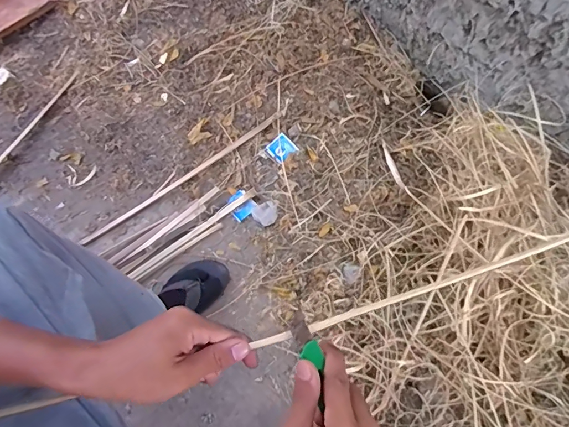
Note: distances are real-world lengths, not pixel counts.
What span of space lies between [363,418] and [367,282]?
1.780ft

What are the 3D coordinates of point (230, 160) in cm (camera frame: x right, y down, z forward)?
(-13.2, -13.1, 98.2)

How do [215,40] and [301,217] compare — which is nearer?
[301,217]

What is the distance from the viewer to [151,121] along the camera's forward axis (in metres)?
1.03

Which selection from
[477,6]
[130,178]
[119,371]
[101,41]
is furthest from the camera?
[101,41]

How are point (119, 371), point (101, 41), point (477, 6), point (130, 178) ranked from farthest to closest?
point (101, 41) → point (130, 178) → point (477, 6) → point (119, 371)

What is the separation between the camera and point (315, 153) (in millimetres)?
958

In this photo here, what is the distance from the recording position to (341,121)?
0.96 metres

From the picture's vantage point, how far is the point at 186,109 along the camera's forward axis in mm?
1027

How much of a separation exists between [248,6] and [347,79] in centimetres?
33.9

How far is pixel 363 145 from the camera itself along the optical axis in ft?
3.10

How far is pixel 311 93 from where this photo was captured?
3.327ft

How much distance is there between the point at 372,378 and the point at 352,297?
0.524 feet

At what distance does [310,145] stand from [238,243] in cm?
29.0

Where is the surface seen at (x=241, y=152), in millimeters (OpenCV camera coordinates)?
(-107, -149, 983)

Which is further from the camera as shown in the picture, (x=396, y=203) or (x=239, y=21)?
(x=239, y=21)

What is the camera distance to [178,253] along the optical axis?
2.962 ft

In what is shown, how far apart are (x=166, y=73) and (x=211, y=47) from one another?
13.7 cm

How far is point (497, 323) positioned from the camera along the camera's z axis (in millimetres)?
743

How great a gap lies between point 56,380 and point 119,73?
3.143ft

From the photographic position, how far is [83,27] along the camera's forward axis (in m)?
1.13

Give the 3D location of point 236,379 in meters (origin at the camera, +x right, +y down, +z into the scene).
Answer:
(-0.093, 0.324, 0.781)

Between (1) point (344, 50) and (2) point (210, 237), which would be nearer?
(2) point (210, 237)
